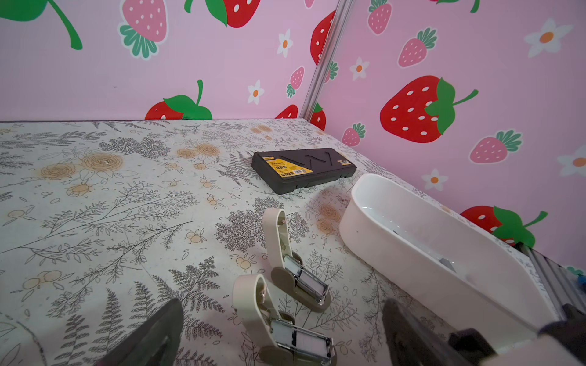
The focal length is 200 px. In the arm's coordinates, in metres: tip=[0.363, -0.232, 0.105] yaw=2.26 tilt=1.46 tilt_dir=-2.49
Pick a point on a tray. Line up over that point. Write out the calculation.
Tray: at (380, 247)
Where the gripper would land: below the image
Gap right in the image ≈ 0.142 m
Gap up in the image ≈ 0.122 m
Image right, in the arm's axes = (cos(yaw), sin(yaw)) = (cos(2.26), sin(2.26)) = (-0.636, 0.772)
Image up, in the arm's axes = (-sin(yaw), cos(yaw)) = (-0.772, -0.636)
Move = gap right × image right + gap up × image up = 0.142 × (-0.636, 0.772) + 0.122 × (-0.772, -0.636) = (-0.184, 0.032) m
Target = tip + move = (0.363, -0.232) + (-0.184, 0.032) = (0.179, -0.200) m
Distance to move = √((-0.184)² + 0.032²) = 0.187 m
Lined up before moving (within 0.02 m)? 0.187 ≥ 0.02, so no
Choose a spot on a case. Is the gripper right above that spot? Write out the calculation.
Case: at (320, 159)
Where the gripper would land: below the image
Gap right in the image ≈ 0.105 m
Gap up in the image ≈ 0.355 m
Image right, in the arm's axes = (cos(yaw), sin(yaw)) = (cos(2.26), sin(2.26)) = (-0.636, 0.772)
Image up, in the arm's axes = (-sin(yaw), cos(yaw)) = (-0.772, -0.636)
Move = gap right × image right + gap up × image up = 0.105 × (-0.636, 0.772) + 0.355 × (-0.772, -0.636) = (-0.341, -0.145) m
Target = tip + move = (0.363, -0.232) + (-0.341, -0.145) = (0.022, -0.377) m
Distance to move = √((-0.341)² + (-0.145)²) = 0.371 m
Lined up (within 0.02 m)? 0.371 ≥ 0.02, so no
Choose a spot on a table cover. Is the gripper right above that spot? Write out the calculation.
Table cover: at (127, 206)
Where the gripper would land: below the image
Gap right in the image ≈ -0.153 m
Gap up in the image ≈ 0.133 m
Image right, in the arm's axes = (cos(yaw), sin(yaw)) = (cos(2.26), sin(2.26)) = (-0.636, 0.772)
Image up, in the arm's axes = (-sin(yaw), cos(yaw)) = (-0.772, -0.636)
Move = gap right × image right + gap up × image up = -0.153 × (-0.636, 0.772) + 0.133 × (-0.772, -0.636) = (-0.005, -0.203) m
Target = tip + move = (0.363, -0.232) + (-0.005, -0.203) = (0.358, -0.435) m
Distance to move = √((-0.005)² + (-0.203)²) = 0.203 m
Lined up (within 0.02 m)? 0.203 ≥ 0.02, so no
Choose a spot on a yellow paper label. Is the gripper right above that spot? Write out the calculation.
Yellow paper label: at (290, 168)
Where the gripper would land: below the image
Gap right in the image ≈ 0.033 m
Gap up in the image ≈ 0.275 m
Image right, in the arm's axes = (cos(yaw), sin(yaw)) = (cos(2.26), sin(2.26)) = (-0.636, 0.772)
Image up, in the arm's axes = (-sin(yaw), cos(yaw)) = (-0.772, -0.636)
Move = gap right × image right + gap up × image up = 0.033 × (-0.636, 0.772) + 0.275 × (-0.772, -0.636) = (-0.233, -0.149) m
Target = tip + move = (0.363, -0.232) + (-0.233, -0.149) = (0.130, -0.381) m
Distance to move = √((-0.233)² + (-0.149)²) = 0.277 m
Lined up (within 0.02 m)? 0.277 ≥ 0.02, so no
